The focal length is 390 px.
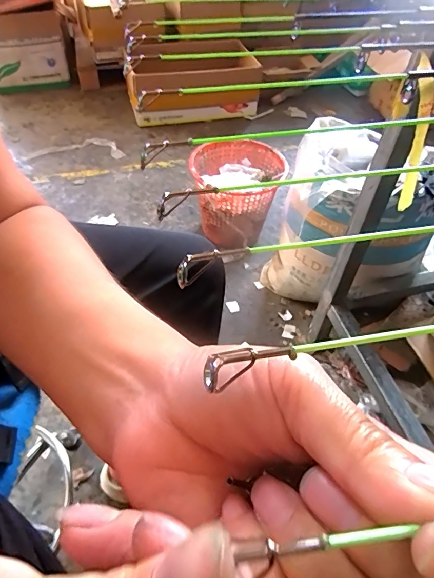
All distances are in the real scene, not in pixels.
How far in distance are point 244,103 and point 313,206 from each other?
100.0cm

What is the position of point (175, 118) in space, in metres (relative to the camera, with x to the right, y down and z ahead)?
(-0.181, -0.748, 1.634)

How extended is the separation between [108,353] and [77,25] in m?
2.110

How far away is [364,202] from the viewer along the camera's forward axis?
2.288ft

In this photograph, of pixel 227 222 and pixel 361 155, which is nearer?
pixel 361 155

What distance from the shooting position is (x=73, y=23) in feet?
5.617

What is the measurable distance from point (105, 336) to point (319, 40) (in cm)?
188.4

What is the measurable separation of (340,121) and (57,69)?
1.425 metres

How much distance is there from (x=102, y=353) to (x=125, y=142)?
152.5 cm

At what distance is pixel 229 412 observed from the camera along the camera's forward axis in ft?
0.420

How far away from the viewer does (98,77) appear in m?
1.710

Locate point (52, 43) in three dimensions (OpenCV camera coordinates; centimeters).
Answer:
(-74.9, -111.4, 163.4)

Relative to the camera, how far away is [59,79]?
5.574 ft

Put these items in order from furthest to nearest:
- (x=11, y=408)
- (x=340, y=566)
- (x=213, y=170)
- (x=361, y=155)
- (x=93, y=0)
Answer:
(x=93, y=0), (x=213, y=170), (x=361, y=155), (x=11, y=408), (x=340, y=566)

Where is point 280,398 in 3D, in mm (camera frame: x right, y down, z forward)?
(19, 32, 124)

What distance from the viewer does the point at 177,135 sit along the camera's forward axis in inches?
63.56

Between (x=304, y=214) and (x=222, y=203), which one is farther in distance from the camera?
(x=222, y=203)

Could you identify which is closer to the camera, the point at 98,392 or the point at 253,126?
the point at 98,392

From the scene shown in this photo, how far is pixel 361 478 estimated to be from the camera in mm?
104

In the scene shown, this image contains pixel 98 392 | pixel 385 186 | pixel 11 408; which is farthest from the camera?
pixel 385 186

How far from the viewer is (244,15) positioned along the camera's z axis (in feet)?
5.221

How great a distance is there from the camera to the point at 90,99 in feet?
5.739

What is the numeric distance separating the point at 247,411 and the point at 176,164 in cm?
143.4
